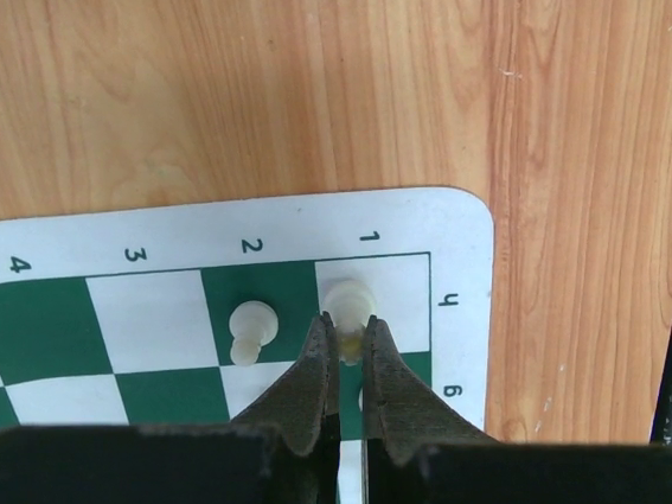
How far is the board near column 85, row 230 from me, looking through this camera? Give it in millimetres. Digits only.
162
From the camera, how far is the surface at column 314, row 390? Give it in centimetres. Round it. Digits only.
9
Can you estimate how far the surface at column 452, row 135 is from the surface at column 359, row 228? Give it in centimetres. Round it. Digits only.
4
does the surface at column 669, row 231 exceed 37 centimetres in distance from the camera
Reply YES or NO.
NO.
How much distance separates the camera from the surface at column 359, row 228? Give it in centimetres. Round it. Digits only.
16
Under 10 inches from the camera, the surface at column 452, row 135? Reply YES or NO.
YES.
